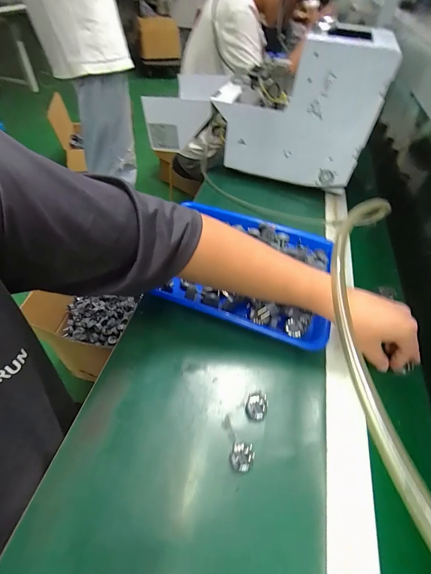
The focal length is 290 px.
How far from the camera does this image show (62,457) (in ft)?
1.030

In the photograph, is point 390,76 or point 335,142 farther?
point 335,142

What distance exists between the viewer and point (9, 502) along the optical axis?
0.271 metres

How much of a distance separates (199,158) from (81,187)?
44.24 inches

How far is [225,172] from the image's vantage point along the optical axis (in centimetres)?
76.1

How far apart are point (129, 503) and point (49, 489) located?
84 millimetres

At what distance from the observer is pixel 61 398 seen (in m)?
0.328

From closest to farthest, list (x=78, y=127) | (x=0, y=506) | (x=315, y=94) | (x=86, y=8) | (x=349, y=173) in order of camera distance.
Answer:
1. (x=0, y=506)
2. (x=315, y=94)
3. (x=349, y=173)
4. (x=86, y=8)
5. (x=78, y=127)

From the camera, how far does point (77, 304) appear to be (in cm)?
98.8

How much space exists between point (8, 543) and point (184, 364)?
0.794ft

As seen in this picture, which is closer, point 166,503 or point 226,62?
point 166,503

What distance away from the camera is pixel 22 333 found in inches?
9.82

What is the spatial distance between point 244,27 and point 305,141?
2.745 ft

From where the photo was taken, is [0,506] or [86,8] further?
[86,8]

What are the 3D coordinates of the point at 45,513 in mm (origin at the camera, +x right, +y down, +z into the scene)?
(-170, 227, 286)

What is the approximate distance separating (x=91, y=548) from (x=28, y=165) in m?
0.357

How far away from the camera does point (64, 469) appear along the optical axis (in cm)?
30.9

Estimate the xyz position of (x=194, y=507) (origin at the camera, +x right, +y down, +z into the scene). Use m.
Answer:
(-0.023, 0.238, 0.308)

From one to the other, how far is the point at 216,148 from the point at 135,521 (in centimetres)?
125.4

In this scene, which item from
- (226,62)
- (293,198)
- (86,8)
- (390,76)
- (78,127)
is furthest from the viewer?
(78,127)

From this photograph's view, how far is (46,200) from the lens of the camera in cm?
22.1

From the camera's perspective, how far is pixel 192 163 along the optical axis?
131.6 cm

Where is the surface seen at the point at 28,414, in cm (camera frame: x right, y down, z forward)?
(-18.7, 12.7, 28.5)
